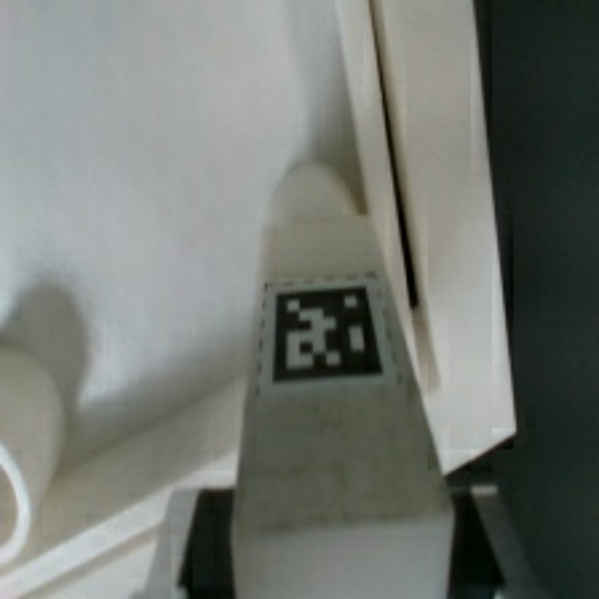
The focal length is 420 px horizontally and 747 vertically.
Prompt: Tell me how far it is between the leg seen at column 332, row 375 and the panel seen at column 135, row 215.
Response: 0.091 m

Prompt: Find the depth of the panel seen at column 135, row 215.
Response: 0.139 m

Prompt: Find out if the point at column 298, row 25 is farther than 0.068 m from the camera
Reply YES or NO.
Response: YES

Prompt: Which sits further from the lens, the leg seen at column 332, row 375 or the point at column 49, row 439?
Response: the point at column 49, row 439

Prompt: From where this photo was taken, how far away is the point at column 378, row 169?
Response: 0.110 m

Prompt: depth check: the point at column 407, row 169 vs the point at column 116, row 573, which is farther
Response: the point at column 116, row 573

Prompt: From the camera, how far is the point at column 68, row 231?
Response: 0.140 m

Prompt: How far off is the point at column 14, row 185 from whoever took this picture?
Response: 0.136 m

